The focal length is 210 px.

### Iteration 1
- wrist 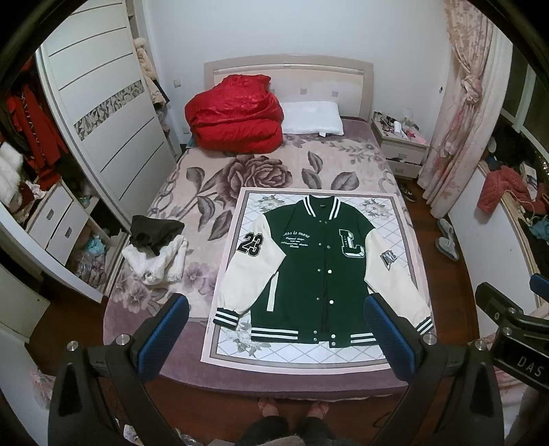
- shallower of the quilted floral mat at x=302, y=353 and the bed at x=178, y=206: quilted floral mat
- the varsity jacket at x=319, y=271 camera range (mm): 769
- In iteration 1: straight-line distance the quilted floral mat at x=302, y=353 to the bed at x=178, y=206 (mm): 917

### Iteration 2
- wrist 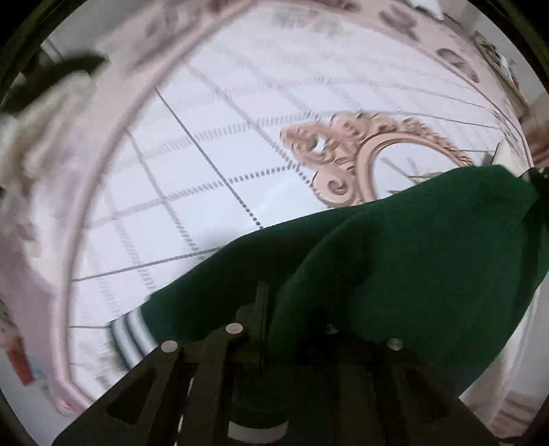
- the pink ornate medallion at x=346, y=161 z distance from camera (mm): 160
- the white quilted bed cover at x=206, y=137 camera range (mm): 163
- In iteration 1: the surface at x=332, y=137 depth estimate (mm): 1326
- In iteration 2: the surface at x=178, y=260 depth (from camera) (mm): 147
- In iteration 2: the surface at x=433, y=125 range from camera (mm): 171
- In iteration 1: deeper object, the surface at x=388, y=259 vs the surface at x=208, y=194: surface at x=208, y=194
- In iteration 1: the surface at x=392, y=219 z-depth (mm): 890
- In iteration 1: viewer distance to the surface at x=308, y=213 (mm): 933
